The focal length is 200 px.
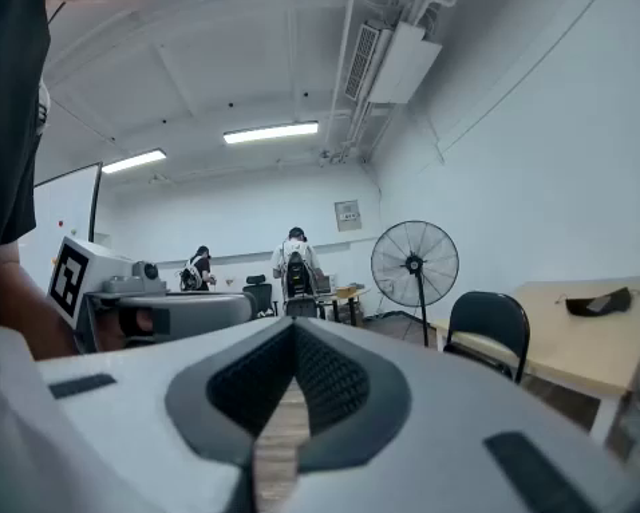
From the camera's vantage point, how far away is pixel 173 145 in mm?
2595

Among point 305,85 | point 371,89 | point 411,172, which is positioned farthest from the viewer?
point 411,172

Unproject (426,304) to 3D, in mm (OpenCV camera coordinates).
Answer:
(1015, 478, 1861)

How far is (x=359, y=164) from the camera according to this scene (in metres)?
3.966

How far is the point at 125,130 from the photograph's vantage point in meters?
1.929

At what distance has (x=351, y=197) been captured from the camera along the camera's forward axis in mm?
3920

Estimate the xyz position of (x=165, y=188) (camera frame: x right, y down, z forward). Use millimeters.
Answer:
(-3351, -1394, 3460)

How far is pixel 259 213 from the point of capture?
369.9cm

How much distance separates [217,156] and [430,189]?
3.608m

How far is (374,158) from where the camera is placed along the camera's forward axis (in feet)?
12.339

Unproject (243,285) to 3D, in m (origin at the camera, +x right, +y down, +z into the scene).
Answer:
(-1.450, 0.590, 3.698)

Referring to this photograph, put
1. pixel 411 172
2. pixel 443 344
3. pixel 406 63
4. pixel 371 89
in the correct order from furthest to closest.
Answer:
pixel 411 172 > pixel 371 89 > pixel 406 63 > pixel 443 344

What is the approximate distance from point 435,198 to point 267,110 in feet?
8.867

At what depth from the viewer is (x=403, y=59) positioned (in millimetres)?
1354

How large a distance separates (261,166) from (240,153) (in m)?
0.495

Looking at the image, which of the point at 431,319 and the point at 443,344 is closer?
the point at 443,344

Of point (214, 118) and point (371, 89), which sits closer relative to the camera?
point (371, 89)

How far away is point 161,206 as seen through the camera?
3442 millimetres

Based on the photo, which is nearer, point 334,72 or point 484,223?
point 484,223

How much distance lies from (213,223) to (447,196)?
389.1 centimetres

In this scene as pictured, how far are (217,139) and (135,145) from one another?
1529 mm

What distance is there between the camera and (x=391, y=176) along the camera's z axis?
3.317m

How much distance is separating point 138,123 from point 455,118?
4297 millimetres
